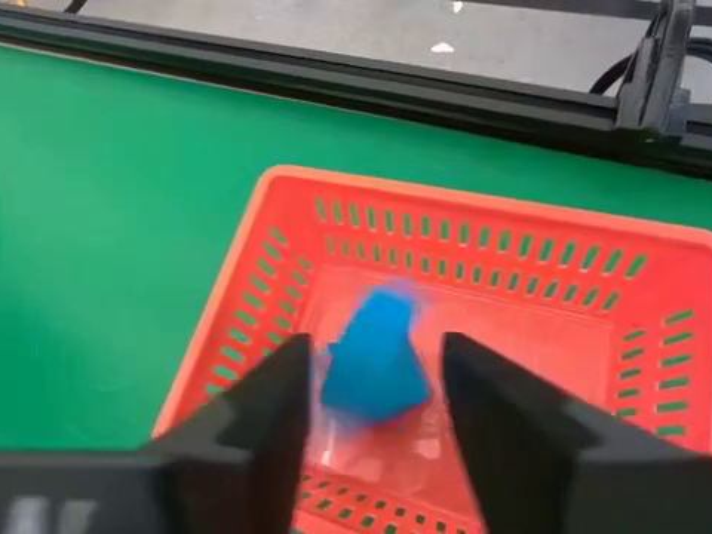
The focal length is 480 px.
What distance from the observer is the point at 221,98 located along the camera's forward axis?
27.3cm

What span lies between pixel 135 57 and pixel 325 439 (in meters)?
0.26

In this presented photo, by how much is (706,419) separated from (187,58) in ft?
0.93

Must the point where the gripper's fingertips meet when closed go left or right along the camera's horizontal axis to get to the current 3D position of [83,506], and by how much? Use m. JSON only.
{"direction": "left", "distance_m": 0.025}

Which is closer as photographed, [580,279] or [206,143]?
[580,279]

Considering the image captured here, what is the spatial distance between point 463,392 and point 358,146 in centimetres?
17.4

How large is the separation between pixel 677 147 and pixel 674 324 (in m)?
0.09

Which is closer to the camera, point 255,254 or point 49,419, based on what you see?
point 255,254

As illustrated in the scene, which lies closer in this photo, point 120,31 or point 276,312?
point 276,312

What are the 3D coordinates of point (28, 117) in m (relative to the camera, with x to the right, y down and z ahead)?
(-0.209, -0.095, 0.295)

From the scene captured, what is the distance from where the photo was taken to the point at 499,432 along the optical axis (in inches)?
3.10

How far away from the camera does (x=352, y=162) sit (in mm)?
240

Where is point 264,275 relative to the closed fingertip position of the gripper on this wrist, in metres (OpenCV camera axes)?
(-0.039, -0.016, 0.073)

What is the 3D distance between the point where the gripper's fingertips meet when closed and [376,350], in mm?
48

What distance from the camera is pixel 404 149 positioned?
0.783 feet

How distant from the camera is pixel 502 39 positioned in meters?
0.94

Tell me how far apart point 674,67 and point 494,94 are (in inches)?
2.75

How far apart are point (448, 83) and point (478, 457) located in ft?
0.63

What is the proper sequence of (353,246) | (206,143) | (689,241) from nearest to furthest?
(689,241), (353,246), (206,143)

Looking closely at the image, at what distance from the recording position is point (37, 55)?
320 millimetres

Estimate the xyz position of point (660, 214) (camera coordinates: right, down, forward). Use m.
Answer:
(0.126, -0.022, 0.207)

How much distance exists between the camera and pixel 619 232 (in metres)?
0.15

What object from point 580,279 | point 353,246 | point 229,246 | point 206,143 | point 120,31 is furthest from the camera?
point 120,31

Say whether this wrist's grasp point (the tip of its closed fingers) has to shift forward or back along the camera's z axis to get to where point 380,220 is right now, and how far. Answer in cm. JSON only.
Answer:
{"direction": "forward", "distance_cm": 7.1}

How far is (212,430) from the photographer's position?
6.2 cm

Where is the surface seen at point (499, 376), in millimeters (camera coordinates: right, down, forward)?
(24, 19, 83)

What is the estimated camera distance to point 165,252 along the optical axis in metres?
0.24
